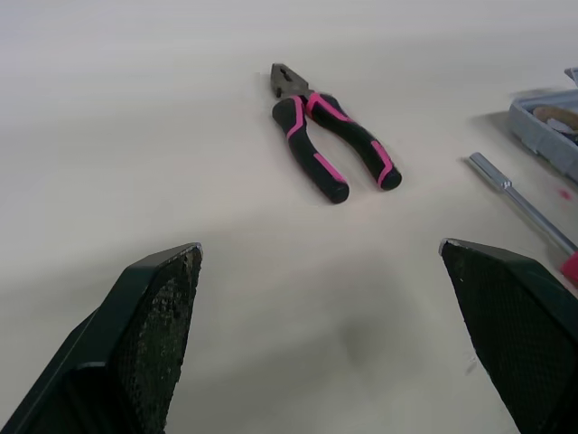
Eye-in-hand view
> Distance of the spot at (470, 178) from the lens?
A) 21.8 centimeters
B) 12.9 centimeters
A
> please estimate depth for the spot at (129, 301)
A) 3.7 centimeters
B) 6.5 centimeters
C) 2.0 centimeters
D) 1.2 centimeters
B
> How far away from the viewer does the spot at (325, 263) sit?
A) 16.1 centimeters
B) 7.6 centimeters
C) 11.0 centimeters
A
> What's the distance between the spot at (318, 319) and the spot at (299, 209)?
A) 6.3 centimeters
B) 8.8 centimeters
A
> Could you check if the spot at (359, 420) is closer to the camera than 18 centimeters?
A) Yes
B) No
A
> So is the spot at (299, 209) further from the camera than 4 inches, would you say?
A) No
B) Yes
B
